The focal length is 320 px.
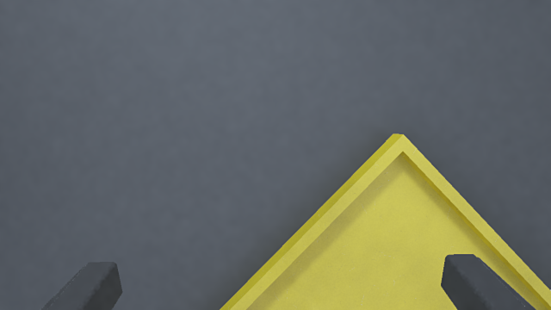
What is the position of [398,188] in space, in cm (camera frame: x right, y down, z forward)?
(6.1, 1.7, 16.1)

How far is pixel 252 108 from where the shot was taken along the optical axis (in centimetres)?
15.5

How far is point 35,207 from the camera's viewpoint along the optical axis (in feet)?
0.497

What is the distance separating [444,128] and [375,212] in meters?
0.055

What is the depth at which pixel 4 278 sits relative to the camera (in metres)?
0.153

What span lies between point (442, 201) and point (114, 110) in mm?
166

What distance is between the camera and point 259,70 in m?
0.154

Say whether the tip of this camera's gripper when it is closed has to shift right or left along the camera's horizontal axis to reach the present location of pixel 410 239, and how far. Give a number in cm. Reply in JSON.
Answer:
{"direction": "right", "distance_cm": 6.7}

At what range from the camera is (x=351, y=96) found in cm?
15.8

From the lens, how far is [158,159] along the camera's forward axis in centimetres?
15.4

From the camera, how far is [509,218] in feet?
0.560

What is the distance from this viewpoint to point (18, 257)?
153 millimetres

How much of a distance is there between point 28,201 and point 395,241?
0.179 meters

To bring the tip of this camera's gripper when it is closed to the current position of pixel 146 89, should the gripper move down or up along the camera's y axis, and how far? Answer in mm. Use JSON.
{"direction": "up", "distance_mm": 69}

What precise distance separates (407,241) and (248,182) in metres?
0.086

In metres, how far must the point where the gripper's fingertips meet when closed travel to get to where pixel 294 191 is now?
0.061

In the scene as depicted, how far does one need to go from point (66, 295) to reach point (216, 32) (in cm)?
11.8

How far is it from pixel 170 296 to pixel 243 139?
0.284 ft

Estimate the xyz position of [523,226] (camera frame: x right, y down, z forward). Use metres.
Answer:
(0.132, 0.038, 0.172)

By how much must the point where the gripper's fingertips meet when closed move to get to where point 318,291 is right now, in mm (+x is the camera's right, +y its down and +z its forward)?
(20, 31, 60)

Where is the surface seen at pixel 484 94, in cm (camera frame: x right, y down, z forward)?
(10.6, -3.1, 16.3)

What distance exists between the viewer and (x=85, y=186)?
0.500 ft
